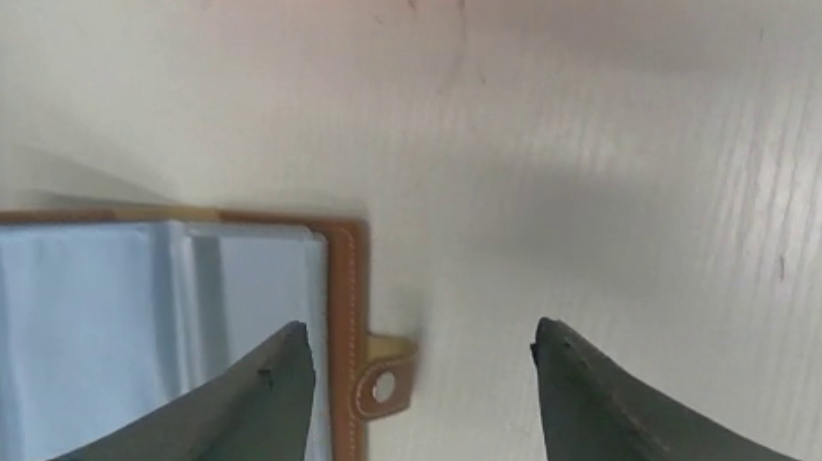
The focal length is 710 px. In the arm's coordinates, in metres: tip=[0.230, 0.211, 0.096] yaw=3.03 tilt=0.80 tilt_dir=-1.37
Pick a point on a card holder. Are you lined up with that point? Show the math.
Card holder: at (370, 368)
Going straight down, the gripper lands at: (507, 272)
Gap right in the image ≈ -0.045 m
Gap up in the image ≈ -0.033 m
Image right, in the arm's axes = (cos(yaw), sin(yaw)) = (cos(3.03), sin(3.03)) = (-0.994, 0.111)
Image up, in the arm's axes = (-sin(yaw), cos(yaw)) = (-0.111, -0.994)
Move = gap right * image right + gap up * image up = -0.045 * (-0.994, 0.111) + (-0.033) * (-0.111, -0.994) = (0.048, 0.028) m
Target = tip + move = (0.230, 0.211) + (0.048, 0.028) = (0.278, 0.239) m
Length of the move = sqrt(0.048^2 + 0.028^2) = 0.056 m
Lined up (within 0.02 m)? 0.056 >= 0.02, so no
